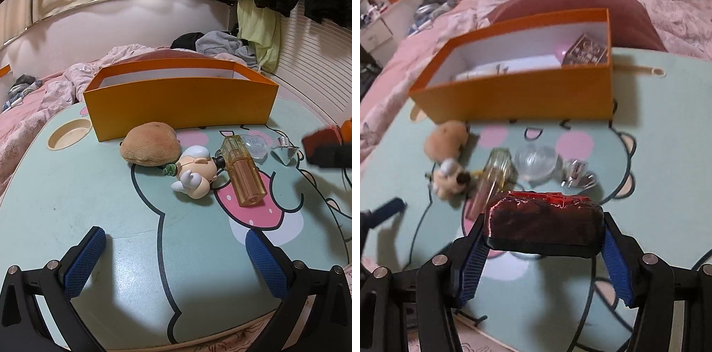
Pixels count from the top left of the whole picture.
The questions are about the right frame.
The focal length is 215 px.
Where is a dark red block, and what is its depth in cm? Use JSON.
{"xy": [544, 225], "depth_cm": 10.0}
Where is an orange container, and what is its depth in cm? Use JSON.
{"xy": [516, 98], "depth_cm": 20.2}
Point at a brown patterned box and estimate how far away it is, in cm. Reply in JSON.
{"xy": [585, 51], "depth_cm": 22.0}
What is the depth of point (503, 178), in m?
0.183
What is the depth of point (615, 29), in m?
0.244
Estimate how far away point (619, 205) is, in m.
0.157
